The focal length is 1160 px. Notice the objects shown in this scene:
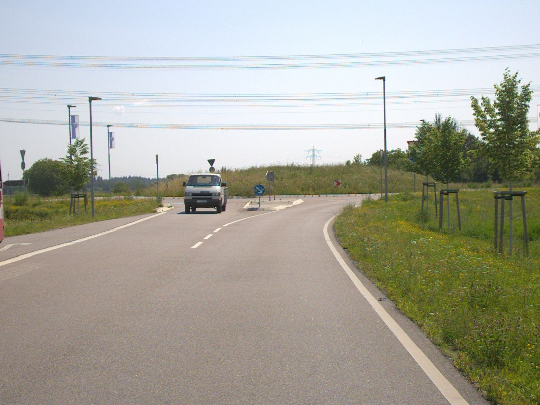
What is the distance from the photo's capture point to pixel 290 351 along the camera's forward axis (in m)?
10.2

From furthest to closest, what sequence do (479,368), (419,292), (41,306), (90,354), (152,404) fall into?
(419,292) → (41,306) → (90,354) → (479,368) → (152,404)

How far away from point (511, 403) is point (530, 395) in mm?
345

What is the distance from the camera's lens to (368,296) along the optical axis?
15.3 meters

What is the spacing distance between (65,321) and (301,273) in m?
7.22

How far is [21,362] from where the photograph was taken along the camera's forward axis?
377 inches

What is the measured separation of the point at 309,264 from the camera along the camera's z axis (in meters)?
21.2

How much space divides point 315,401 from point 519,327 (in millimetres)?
4147

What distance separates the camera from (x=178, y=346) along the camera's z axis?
10.6 metres

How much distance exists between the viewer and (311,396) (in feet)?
26.5

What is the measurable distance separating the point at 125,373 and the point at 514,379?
3.03 meters

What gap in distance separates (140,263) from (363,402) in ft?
44.2

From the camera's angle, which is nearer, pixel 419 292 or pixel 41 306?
pixel 41 306

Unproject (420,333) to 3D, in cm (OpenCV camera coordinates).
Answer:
(150, 129, 1154)

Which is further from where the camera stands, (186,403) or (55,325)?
(55,325)

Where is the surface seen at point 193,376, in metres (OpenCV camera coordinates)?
(-0.59, 1.33, 8.90)

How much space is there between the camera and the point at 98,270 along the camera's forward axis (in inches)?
766

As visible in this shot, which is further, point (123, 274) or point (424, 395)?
point (123, 274)

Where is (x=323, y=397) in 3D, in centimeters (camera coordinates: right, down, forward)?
(37, 135, 806)

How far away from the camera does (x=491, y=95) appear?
87.1 ft

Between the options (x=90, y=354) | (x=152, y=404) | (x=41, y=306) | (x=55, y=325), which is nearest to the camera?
(x=152, y=404)

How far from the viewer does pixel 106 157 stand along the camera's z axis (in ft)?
182

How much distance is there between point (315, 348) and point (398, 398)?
2.37 meters
